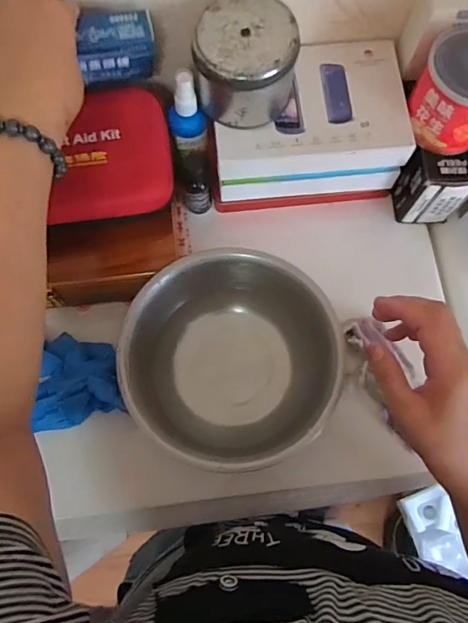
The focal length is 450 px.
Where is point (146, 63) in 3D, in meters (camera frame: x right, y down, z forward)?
(-0.082, -0.231, 0.439)

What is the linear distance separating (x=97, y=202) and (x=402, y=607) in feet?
1.322

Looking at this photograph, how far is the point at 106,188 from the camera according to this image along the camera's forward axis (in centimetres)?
42.5

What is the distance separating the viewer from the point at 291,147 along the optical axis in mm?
447

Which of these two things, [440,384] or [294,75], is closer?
[440,384]

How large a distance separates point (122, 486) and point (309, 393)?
0.800ft

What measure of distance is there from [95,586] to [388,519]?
0.859 metres

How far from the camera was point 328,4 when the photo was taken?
1.441 ft

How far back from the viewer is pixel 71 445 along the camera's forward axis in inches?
18.71

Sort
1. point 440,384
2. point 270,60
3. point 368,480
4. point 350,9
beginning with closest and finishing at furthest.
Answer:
1. point 440,384
2. point 270,60
3. point 350,9
4. point 368,480

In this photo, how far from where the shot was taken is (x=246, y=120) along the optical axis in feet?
1.448

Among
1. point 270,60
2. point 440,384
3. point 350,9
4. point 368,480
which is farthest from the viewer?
point 368,480

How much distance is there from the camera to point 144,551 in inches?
28.12

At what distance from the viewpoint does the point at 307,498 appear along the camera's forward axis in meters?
0.619

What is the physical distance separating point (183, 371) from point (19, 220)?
0.227 m

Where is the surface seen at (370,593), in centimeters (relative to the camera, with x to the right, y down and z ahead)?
(9.5, 19.5, 29.8)

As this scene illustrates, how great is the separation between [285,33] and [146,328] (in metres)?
0.287

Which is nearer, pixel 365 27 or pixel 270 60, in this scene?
pixel 270 60

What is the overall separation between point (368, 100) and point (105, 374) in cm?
37.5

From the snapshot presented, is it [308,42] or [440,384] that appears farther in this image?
[308,42]

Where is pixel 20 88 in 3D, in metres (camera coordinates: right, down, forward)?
(-0.139, -0.145, 0.307)

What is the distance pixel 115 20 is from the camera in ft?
1.332

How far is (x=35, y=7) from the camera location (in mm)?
327
